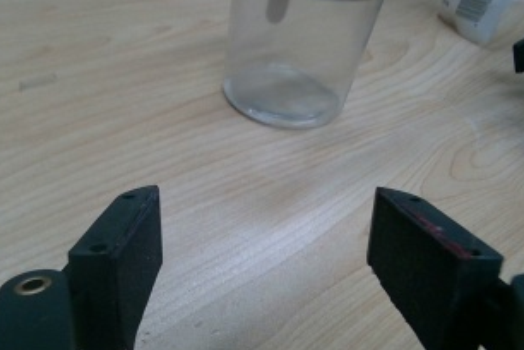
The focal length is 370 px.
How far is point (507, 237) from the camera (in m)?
0.18
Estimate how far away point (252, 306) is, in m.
0.14
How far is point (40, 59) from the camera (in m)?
0.24
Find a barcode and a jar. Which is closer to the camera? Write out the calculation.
Barcode: pixel (478, 9), depth ≈ 33.1 cm
Jar: pixel (300, 59), depth ≈ 19.5 cm
Comparison: 19.5 < 33.1
Closer: jar
